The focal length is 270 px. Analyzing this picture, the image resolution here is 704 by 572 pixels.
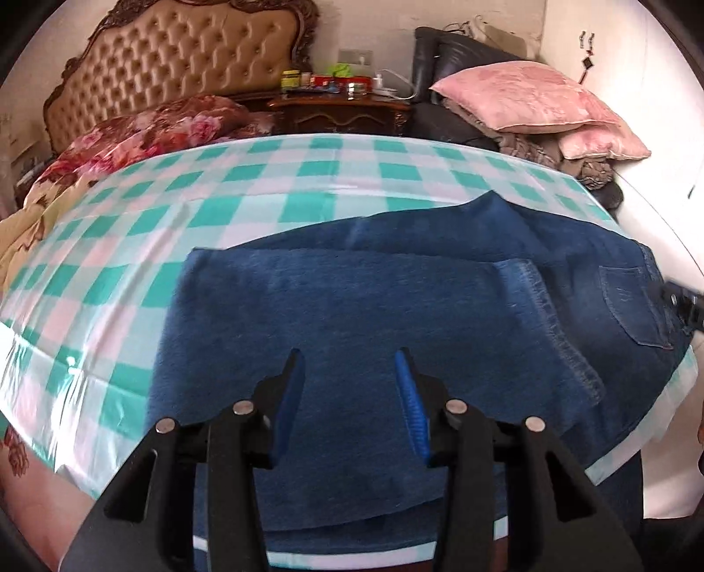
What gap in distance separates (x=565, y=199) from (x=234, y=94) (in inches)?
57.43

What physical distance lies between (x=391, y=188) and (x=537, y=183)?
0.324 metres

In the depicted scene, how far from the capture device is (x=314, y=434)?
0.421 feet

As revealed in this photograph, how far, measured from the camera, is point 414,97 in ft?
3.157

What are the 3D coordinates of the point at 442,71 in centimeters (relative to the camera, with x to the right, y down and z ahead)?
(40.2, -94.8, 84.6)

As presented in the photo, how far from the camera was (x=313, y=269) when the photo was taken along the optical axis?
0.624 feet

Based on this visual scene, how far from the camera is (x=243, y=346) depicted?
15.6 cm

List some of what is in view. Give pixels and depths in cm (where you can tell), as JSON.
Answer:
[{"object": "tufted headboard", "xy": [185, 66]}, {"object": "back pocket", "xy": [634, 304]}, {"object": "green-and-white checked table cover", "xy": [145, 247], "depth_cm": 23.9}, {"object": "wooden nightstand", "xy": [339, 110], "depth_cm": 89.4}]

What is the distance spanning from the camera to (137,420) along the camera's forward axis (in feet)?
0.407

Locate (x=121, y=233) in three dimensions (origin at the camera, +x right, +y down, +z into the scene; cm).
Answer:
(-30.4, -7.3, 25.9)

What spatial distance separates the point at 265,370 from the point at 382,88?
1.291 meters

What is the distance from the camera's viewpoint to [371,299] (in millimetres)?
183

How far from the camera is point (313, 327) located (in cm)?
16.9

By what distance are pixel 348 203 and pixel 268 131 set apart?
2.967 feet

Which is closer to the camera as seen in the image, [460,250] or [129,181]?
[460,250]

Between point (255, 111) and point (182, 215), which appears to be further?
point (255, 111)

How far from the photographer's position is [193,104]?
821mm

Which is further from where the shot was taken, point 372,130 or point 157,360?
point 372,130
